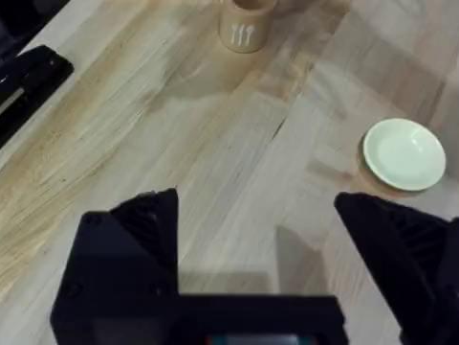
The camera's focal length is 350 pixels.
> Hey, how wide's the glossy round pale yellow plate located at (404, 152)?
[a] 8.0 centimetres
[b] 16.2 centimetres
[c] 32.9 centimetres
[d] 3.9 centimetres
a
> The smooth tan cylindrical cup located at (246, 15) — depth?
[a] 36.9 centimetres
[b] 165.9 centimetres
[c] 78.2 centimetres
a
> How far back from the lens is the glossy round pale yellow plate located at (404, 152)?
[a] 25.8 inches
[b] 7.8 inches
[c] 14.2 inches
c
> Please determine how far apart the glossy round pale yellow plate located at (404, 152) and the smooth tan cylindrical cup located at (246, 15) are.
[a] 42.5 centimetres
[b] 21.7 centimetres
b
